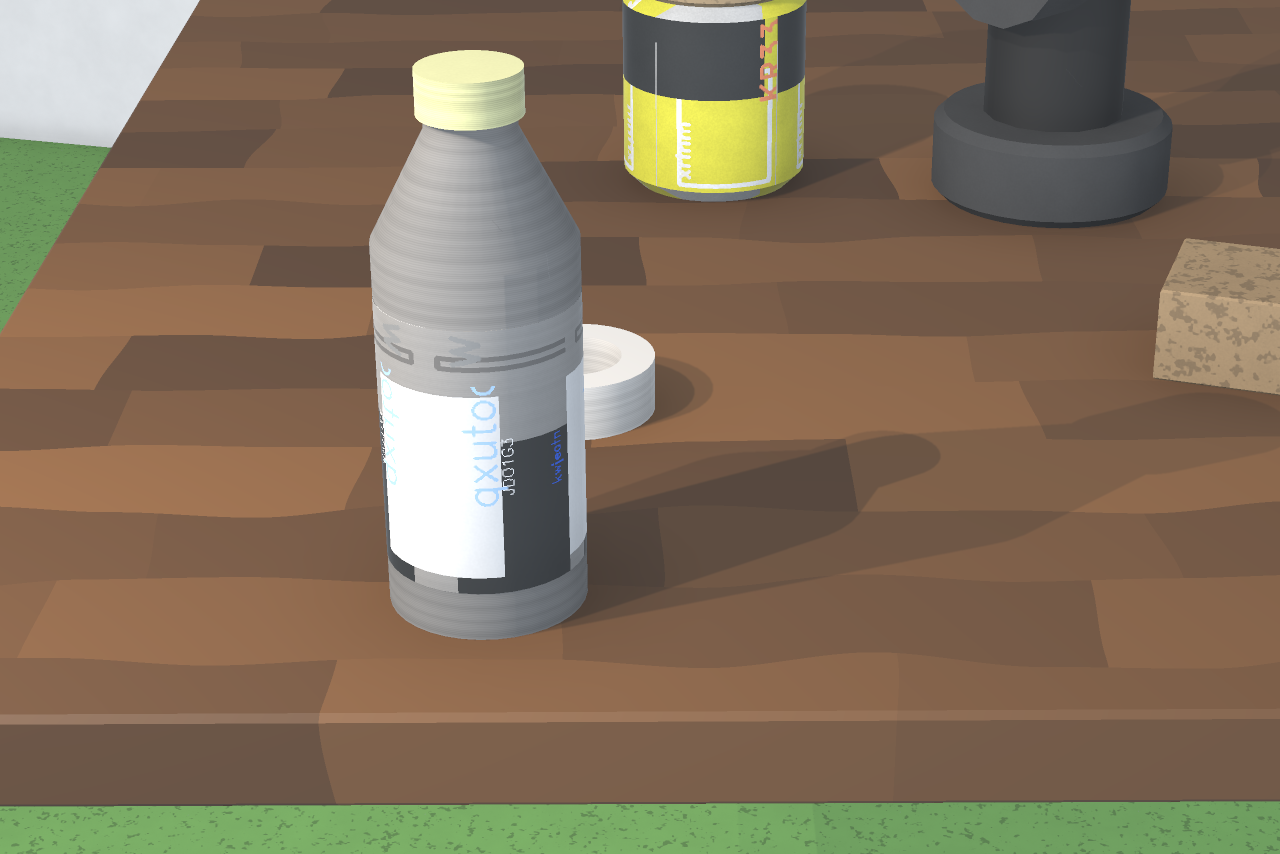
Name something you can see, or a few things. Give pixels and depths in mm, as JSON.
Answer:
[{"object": "bottle", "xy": [479, 365], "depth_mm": 674}]

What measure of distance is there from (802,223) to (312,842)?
3.865ft

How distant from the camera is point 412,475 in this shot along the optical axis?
69.6 cm

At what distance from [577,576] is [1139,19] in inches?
25.98

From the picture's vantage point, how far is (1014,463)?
810 mm

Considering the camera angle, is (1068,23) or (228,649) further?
(1068,23)

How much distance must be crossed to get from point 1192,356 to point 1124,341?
0.042 metres

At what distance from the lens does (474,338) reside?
26.40 inches

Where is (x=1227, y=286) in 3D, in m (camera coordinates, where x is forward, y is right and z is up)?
(0.857, 0.202, 0.048)

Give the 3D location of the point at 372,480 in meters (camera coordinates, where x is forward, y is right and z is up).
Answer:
(0.803, -0.086, -0.017)

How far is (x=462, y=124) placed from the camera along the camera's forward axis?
2.164 feet

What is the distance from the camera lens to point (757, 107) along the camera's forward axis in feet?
3.325

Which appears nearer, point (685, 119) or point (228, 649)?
point (228, 649)

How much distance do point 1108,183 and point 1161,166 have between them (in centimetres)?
3.2

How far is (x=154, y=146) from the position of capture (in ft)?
3.618

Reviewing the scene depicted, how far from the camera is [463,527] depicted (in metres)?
0.696

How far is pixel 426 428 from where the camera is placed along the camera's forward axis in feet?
2.250

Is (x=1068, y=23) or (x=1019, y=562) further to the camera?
(x=1068, y=23)
